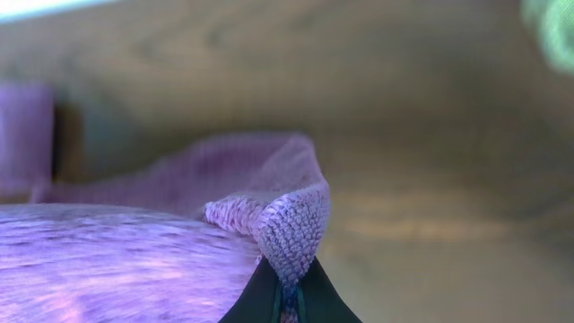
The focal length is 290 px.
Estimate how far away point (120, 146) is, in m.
0.326
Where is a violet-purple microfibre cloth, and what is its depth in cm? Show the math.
Location: (27, 99)
Edges: (26, 84), (26, 192)
Apparent size = 192 - 84 = 108 px
Physical size ≈ 12.4 cm
Distance from the camera = focal length · physical size / apparent size = 290 · 12.4 / 108 = 33.3 cm
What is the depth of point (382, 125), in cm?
27.8
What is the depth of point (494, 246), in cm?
23.4
